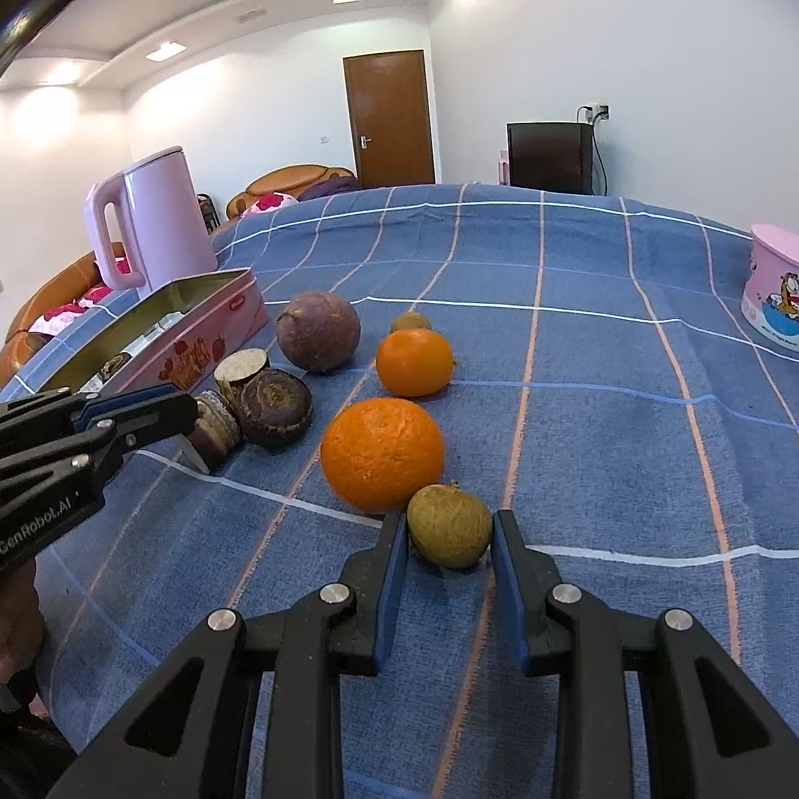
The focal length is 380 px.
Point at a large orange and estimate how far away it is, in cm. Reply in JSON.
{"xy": [381, 450], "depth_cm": 12.4}
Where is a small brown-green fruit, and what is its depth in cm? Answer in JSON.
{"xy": [449, 522], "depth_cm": 10.6}
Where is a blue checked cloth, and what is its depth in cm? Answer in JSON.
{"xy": [685, 461], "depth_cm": 14.3}
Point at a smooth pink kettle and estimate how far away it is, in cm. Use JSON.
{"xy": [156, 225], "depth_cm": 33.5}
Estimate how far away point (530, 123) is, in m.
1.381
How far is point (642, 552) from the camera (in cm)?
11.7
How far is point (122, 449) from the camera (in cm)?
10.6
